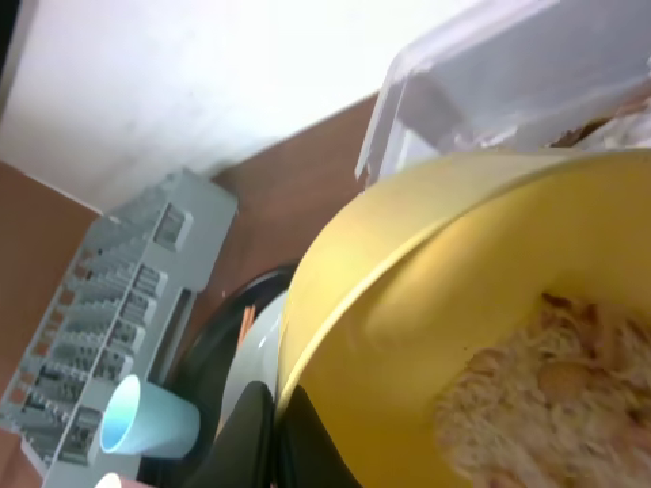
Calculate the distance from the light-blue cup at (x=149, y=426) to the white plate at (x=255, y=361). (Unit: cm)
Around 12.2 cm
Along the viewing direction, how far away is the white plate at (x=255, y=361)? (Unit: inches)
Around 17.1 in
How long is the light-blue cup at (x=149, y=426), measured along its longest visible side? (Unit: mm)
Around 103 mm
